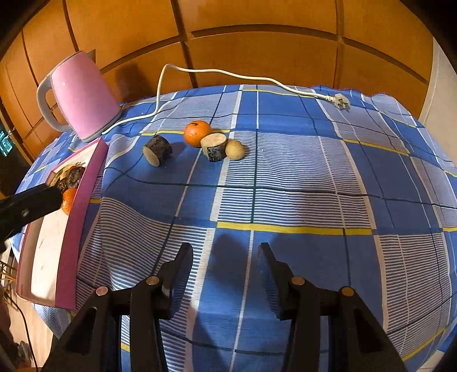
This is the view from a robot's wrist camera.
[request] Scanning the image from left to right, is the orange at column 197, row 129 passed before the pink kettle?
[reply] no
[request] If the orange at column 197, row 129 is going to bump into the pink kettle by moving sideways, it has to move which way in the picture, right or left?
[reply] left
